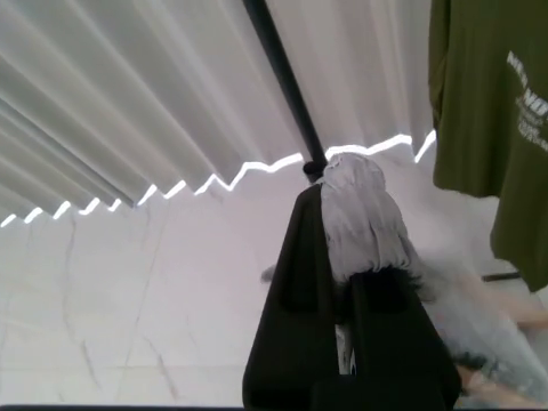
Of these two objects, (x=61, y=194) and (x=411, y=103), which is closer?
(x=411, y=103)

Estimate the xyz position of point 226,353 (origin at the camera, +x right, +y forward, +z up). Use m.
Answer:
(-0.157, 1.242, -0.494)

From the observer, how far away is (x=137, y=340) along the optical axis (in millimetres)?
1395

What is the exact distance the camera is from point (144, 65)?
1184 millimetres

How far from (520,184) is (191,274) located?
1203 mm

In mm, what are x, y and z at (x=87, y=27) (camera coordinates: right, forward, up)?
(-528, 1074, 504)

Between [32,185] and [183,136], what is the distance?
0.880 meters

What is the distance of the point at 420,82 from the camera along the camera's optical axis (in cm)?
114.8

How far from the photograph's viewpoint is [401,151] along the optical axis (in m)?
1.384

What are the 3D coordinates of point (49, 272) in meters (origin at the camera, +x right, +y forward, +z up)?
(-1.037, 1.764, -0.311)

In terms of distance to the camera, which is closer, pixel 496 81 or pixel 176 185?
pixel 496 81

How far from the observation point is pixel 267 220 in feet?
4.792

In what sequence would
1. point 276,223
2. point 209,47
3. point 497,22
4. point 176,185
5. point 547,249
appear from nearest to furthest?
1. point 497,22
2. point 547,249
3. point 209,47
4. point 276,223
5. point 176,185

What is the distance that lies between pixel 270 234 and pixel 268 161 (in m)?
0.331

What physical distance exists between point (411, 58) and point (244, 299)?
0.957 m

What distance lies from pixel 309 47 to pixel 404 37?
0.276m

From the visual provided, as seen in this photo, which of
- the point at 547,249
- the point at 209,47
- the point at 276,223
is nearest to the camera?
the point at 547,249

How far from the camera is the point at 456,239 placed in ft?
3.765

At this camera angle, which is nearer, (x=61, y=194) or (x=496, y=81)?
(x=496, y=81)

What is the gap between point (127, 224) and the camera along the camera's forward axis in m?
1.745

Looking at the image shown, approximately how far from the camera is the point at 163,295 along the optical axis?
1462mm

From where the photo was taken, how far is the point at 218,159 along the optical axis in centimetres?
155.7

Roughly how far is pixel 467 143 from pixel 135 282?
4.447 feet
